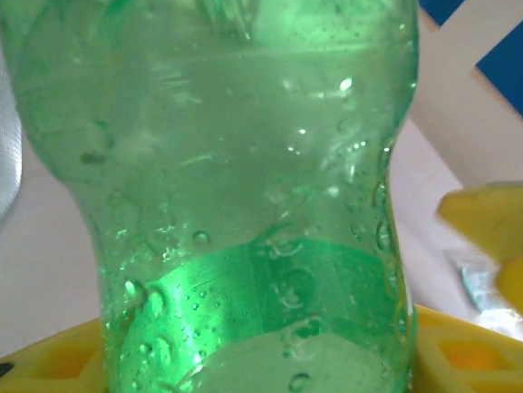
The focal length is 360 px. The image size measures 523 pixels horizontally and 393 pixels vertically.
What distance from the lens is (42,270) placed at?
27.5 cm

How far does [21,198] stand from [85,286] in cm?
9.3

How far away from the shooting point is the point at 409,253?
18.72 inches

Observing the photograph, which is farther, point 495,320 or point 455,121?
point 455,121

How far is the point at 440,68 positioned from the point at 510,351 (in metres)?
0.792

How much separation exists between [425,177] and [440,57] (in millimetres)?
294

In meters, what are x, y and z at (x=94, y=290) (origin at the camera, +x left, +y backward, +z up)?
(0.132, -0.283, -0.073)

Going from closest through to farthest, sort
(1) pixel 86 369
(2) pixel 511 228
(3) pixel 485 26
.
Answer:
(1) pixel 86 369
(2) pixel 511 228
(3) pixel 485 26

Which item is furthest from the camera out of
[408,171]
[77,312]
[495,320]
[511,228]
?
[408,171]

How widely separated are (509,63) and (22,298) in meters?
0.788

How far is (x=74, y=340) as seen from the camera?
0.244 feet

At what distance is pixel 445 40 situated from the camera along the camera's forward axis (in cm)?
70.8

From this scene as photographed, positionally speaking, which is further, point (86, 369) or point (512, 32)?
point (512, 32)

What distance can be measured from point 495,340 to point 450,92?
77.0 cm

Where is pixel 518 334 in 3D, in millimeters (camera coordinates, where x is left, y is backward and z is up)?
(-350, -475, -187)

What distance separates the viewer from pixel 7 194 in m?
0.270

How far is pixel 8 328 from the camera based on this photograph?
0.809 ft

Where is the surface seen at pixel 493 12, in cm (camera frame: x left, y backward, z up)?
(-42.7, -63.5, 33.9)

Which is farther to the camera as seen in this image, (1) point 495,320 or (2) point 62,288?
(1) point 495,320

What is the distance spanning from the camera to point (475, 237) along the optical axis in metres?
0.201

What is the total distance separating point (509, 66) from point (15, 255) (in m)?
0.781

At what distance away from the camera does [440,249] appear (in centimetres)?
51.0

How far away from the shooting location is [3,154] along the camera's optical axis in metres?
0.235
